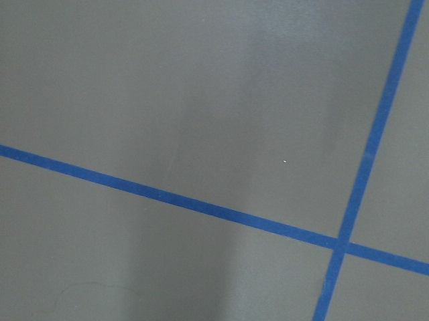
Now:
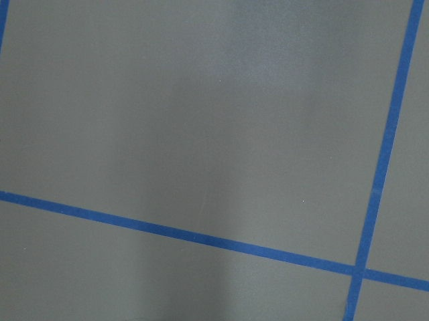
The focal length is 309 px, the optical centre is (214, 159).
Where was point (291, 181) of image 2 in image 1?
[272, 138]
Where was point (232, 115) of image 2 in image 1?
[211, 59]
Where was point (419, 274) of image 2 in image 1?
[410, 253]
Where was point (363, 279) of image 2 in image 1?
[346, 255]
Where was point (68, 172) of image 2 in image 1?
[26, 115]
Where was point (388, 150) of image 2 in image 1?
[385, 110]
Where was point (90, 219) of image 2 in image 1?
[48, 168]
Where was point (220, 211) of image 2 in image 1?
[191, 168]
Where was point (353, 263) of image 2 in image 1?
[336, 236]
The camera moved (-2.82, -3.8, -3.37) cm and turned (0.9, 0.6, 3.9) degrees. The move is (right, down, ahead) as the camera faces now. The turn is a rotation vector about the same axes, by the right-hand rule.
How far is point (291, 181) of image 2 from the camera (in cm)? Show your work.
In image 1: (272, 138)
Lens distortion: small
Corrected for the turn = (272, 138) rotated by (-0.9, -0.6, -3.9) degrees = (267, 139)
Shift in y = 139 - 181 = -42 px
Pixels from centre = 139 - 159 = -20 px
Depth = (focal length · move down - pixels from centre · move ahead) / shift = (309 · (-3.8) - (-20) · (-3.37)) / (-42) = (-1174.2 - 67.4) / (-42) = -1241.6 / (-42) = 29.6 cm
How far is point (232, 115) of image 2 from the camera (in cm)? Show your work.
In image 1: (211, 59)
Lens distortion: small
Corrected for the turn = (211, 59) rotated by (-0.9, -0.6, -3.9) degrees = (201, 65)
Shift in y = 65 - 115 = -50 px
Pixels from centre = 65 - 159 = -94 px
Depth = (focal length · move down - pixels from centre · move ahead) / shift = (309 · (-3.8) - (-94) · (-3.37)) / (-50) = (-1174.2 - 316.78) / (-50) = -1490.98 / (-50) = 29.8 cm
